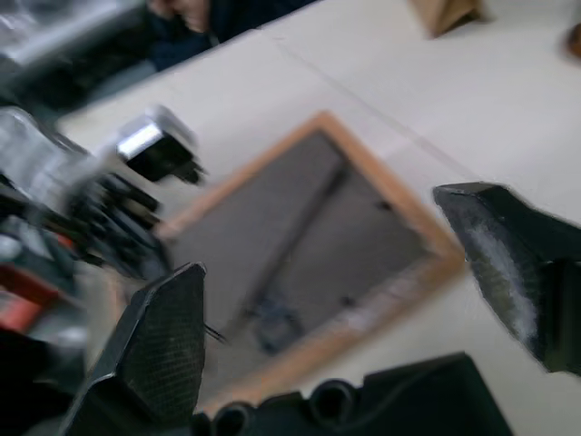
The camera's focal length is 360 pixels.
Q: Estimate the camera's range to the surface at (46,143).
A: About 24.9 cm.
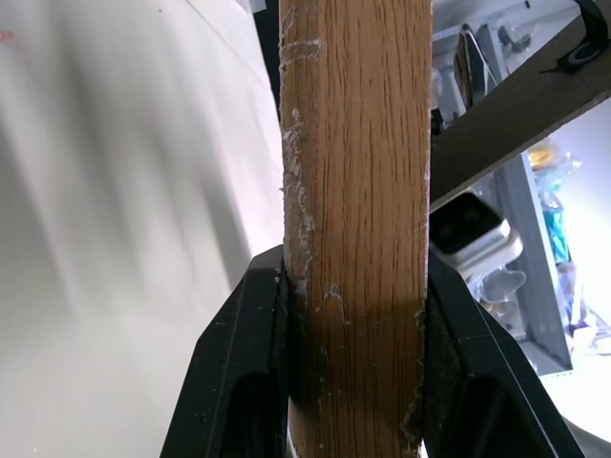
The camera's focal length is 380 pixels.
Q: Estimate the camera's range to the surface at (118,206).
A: About 20.2 cm.
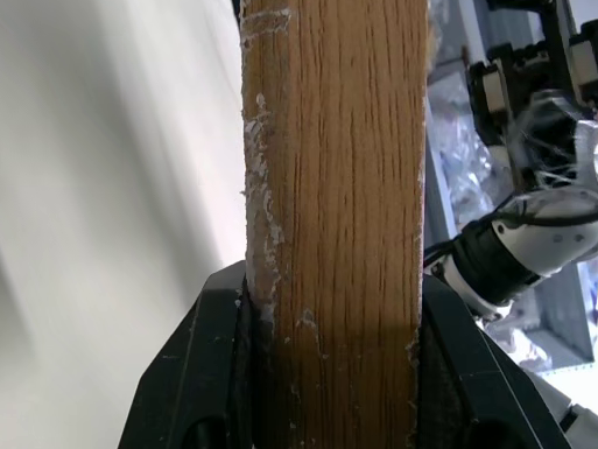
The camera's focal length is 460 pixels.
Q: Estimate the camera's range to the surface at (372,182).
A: About 7.0 cm.
